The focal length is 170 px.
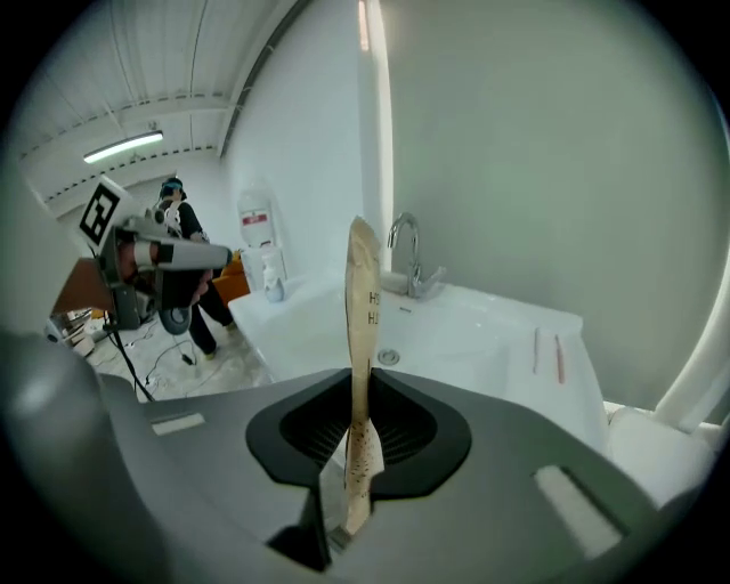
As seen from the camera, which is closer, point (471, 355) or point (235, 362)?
point (471, 355)

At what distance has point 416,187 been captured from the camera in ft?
2.02

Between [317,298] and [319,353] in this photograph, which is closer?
[319,353]

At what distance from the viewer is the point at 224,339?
149.6 centimetres

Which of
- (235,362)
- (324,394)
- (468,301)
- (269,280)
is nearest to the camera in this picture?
(324,394)

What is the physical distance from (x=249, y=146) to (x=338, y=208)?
1.59 m

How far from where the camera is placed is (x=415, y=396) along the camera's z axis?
72 millimetres

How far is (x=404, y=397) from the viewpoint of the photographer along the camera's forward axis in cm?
7.4

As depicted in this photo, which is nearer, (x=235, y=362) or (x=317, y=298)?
(x=317, y=298)

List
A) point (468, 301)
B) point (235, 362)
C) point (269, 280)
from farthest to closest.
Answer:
1. point (235, 362)
2. point (269, 280)
3. point (468, 301)

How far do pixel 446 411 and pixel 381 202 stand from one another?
76.3 cm

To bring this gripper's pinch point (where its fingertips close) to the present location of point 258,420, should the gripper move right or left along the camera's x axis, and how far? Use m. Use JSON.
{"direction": "left", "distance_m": 0.034}

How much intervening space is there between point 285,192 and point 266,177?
0.41 m

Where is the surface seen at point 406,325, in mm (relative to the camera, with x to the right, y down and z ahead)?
(124, 118, 523)

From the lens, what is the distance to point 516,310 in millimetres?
401

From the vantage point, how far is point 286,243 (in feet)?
3.89

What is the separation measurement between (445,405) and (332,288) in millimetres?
645

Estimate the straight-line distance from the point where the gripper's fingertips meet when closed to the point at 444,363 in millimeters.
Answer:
431

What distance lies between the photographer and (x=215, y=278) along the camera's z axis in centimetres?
166.0

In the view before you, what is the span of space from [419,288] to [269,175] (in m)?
1.38

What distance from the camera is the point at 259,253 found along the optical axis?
4.007ft

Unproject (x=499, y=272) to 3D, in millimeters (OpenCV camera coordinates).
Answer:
(463, -55, 519)

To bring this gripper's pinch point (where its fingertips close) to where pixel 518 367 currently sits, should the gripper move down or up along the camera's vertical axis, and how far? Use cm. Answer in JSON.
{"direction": "down", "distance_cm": 11.8}

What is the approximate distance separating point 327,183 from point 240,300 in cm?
61.8

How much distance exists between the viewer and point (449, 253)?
2.037ft

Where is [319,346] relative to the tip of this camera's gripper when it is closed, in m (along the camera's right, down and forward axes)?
(-0.130, 0.119, 0.375)

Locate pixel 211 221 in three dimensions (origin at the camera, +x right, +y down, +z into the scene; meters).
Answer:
(-3.075, -1.304, 2.617)
